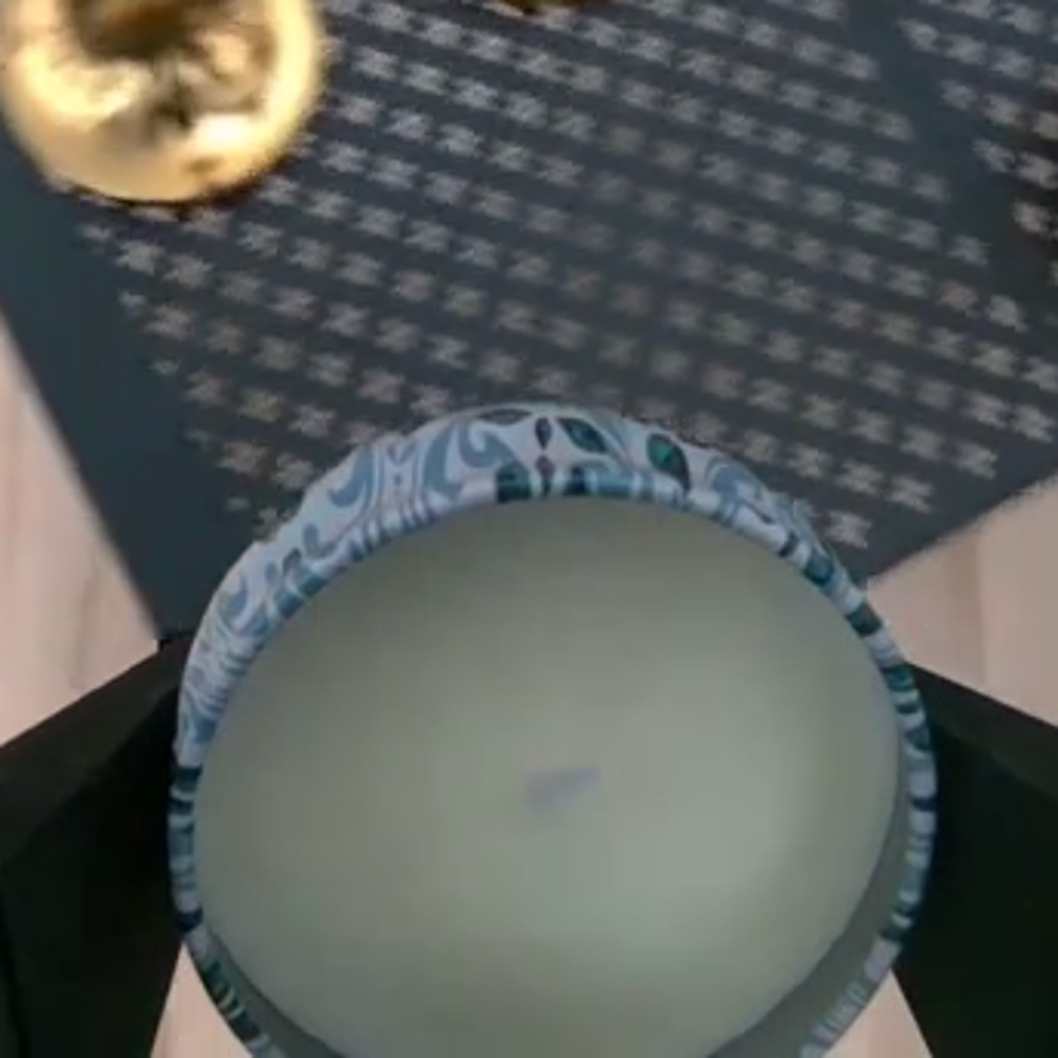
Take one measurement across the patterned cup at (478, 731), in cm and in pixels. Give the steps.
True size ~ 6.0 cm
Edges: (179, 731), (927, 731)
Size in the image = 927 - 179 = 748 px
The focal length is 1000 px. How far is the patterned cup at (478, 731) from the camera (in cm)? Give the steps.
Distance from the camera = focal length * true size / size in the image = 1000 * 6.0 / 748 = 8.0 cm
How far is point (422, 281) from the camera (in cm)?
21.0
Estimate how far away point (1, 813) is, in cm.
6.6
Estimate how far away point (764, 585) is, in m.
0.077
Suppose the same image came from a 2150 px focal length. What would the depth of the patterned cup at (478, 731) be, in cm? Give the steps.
Distance from the camera = focal length * true size / size in the image = 2150 * 6.0 / 748 = 17.2 cm
